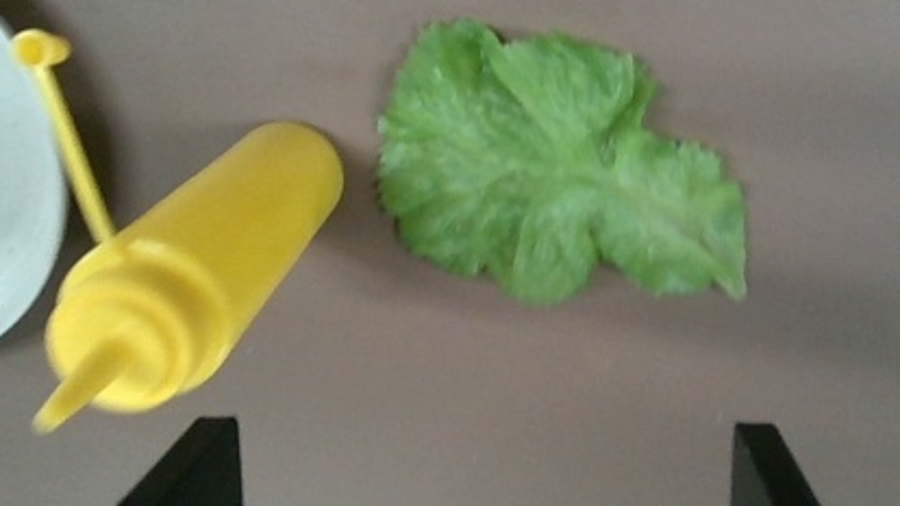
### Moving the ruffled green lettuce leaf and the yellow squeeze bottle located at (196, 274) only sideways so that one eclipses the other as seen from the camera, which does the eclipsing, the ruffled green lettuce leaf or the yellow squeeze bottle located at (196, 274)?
the yellow squeeze bottle

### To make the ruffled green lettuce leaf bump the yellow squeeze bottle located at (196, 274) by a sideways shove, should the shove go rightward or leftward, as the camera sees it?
leftward

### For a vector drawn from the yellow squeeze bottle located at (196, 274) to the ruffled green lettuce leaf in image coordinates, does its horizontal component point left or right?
right

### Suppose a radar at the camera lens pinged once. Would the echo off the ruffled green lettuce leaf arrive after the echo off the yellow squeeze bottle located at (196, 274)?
yes

